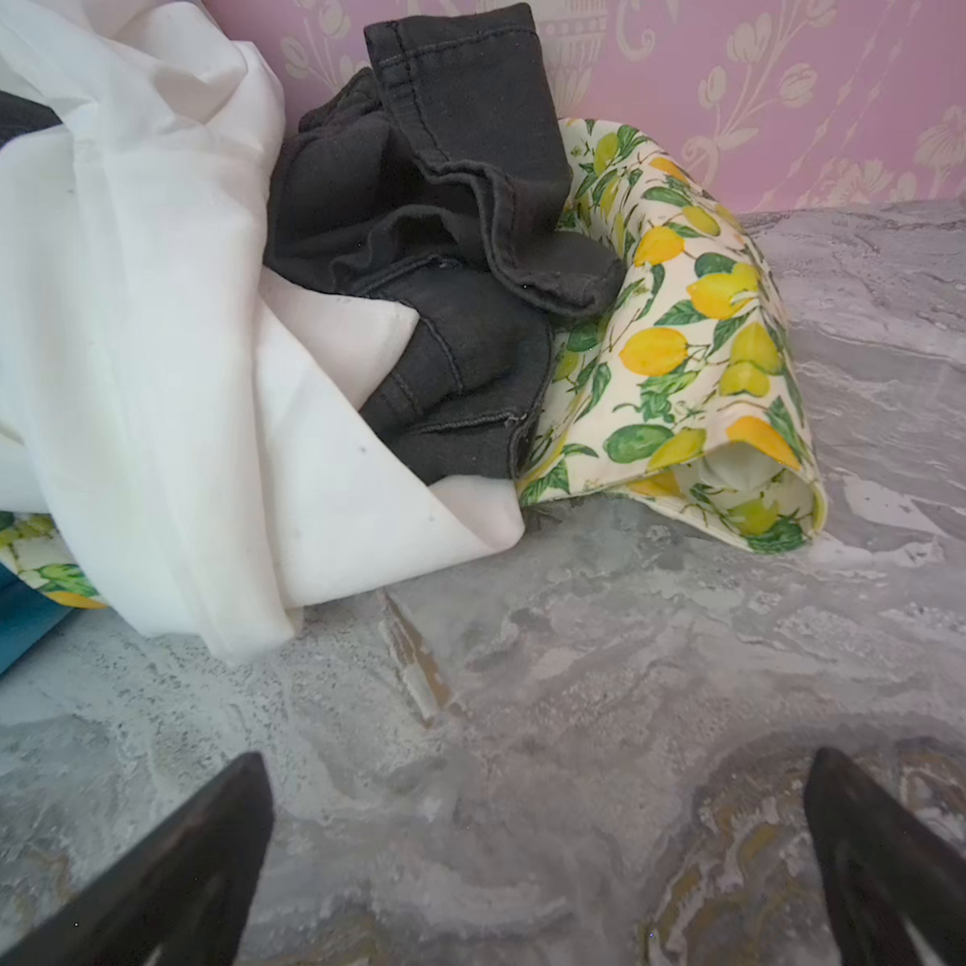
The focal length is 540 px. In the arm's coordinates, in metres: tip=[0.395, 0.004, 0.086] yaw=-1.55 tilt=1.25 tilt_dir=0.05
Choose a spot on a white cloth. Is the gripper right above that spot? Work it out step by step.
White cloth: at (231, 501)
Going straight down, the gripper lands at: (551, 874)
Gap right in the picture ≈ -0.084 m
Gap up in the picture ≈ 0.073 m
Picture right, in the arm's axes = (cos(yaw), sin(yaw)) = (cos(-1.55), sin(-1.55)) = (0.021, -1.000)
Picture up, in the arm's axes = (-sin(yaw), cos(yaw)) = (1.000, 0.021)
Move = gap right × picture right + gap up × picture up = -0.084 × (0.021, -1.000) + 0.073 × (1.000, 0.021) = (0.071, 0.086) m
New position = tip + move = (0.395, 0.004) + (0.071, 0.086) = (0.466, 0.090) m
Length of the move = √(0.071² + 0.086²) = 0.112 m
Lined up (within 0.02 m)? 0.112 ≥ 0.02, so no
